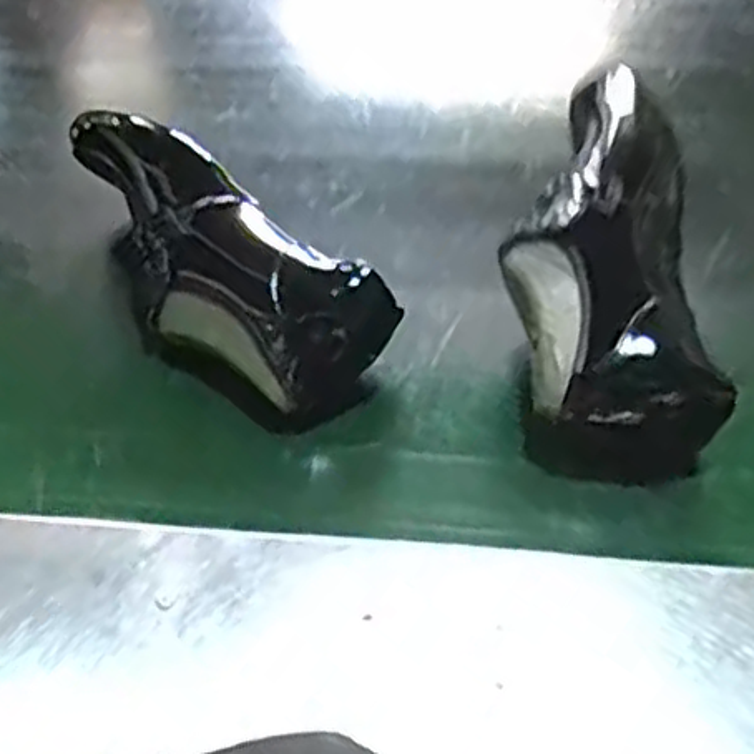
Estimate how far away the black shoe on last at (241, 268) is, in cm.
64.5
